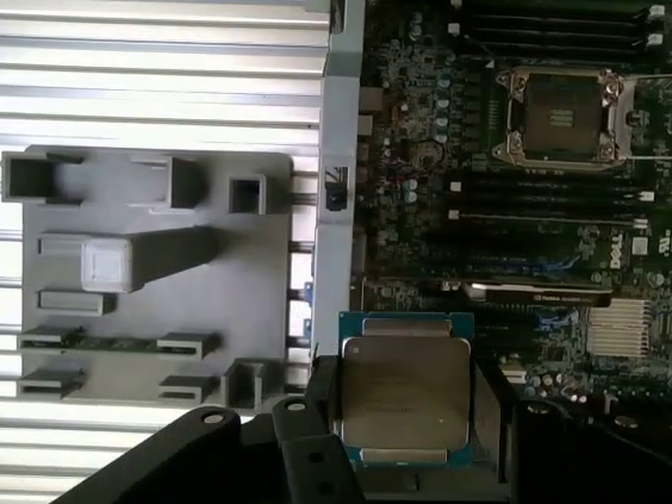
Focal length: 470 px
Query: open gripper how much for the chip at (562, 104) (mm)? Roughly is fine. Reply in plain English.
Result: The estimated width of the chip at (562, 104) is 59 millimetres.
